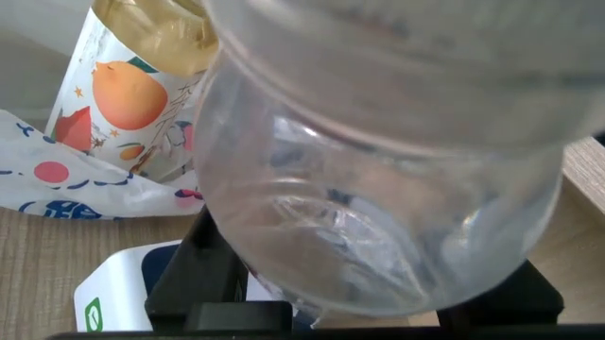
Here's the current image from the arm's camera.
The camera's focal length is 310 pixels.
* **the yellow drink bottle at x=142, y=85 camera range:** 17.1 cm.
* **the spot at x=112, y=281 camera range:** 15.3 cm.
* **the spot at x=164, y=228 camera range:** 24.2 cm.
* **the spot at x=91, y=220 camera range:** 20.7 cm.
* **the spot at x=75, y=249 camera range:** 18.9 cm.
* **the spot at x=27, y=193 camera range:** 16.4 cm.
